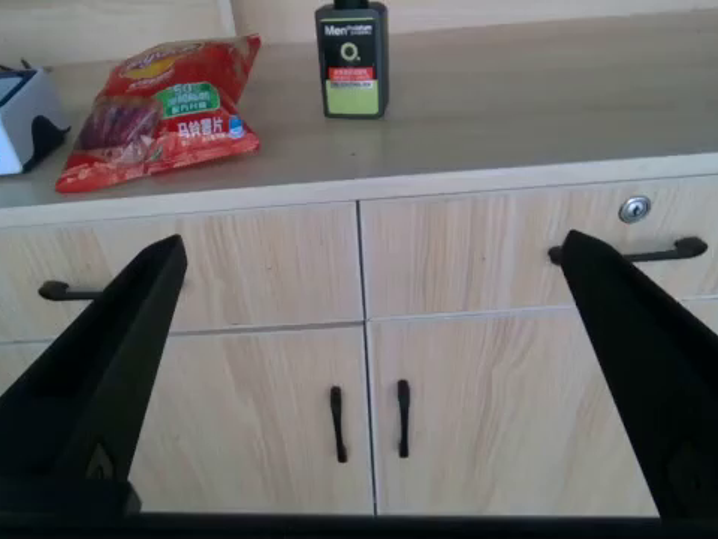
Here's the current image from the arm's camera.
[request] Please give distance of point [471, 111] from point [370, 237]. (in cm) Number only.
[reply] 18.3
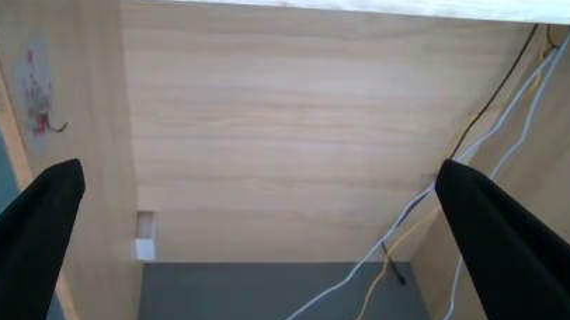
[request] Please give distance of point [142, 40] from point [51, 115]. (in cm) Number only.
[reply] 42.2
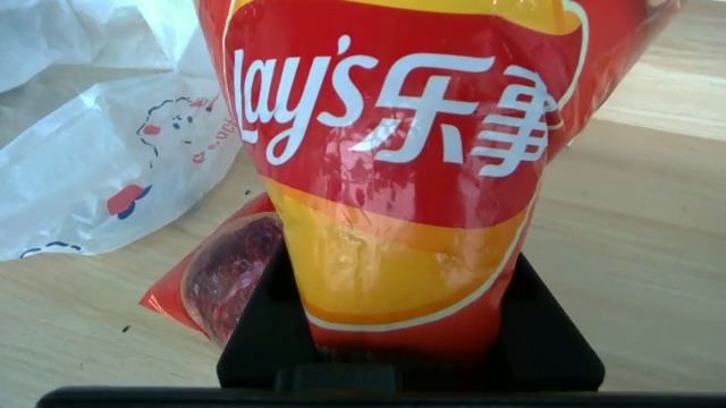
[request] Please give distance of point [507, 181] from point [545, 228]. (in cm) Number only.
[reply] 28.2
